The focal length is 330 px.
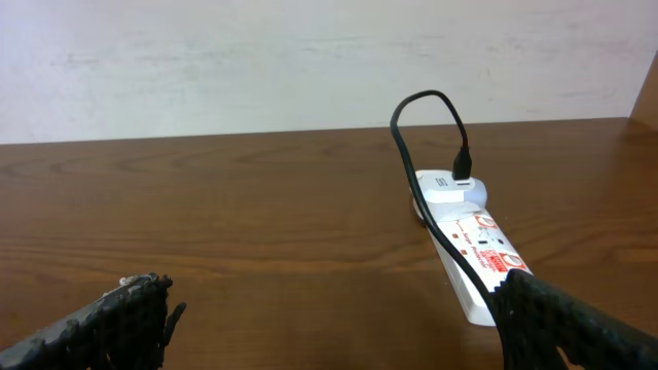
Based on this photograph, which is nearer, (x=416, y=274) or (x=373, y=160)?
(x=416, y=274)

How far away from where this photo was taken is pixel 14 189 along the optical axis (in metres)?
0.486

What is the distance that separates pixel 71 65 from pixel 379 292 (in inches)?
24.22

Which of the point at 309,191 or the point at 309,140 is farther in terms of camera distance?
the point at 309,140

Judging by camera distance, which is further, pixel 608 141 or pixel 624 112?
pixel 624 112

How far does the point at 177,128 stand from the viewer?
0.617 metres

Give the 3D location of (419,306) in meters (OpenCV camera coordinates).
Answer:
(0.081, 0.105, 0.284)

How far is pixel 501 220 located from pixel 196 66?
512mm

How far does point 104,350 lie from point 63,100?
2.265ft

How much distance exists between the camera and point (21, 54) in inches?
21.47

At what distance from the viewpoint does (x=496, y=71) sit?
560 millimetres

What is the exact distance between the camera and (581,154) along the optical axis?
0.494 metres

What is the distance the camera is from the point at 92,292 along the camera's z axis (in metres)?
0.314

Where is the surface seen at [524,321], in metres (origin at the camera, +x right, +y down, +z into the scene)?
(0.051, 0.036, 0.085)

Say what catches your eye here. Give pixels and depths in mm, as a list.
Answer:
- socket (473, 242): 313 mm
- pale wall (307, 62): 555 mm

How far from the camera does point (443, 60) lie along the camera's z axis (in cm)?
55.2

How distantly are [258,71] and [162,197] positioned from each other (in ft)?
0.853

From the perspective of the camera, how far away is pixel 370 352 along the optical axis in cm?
25.3
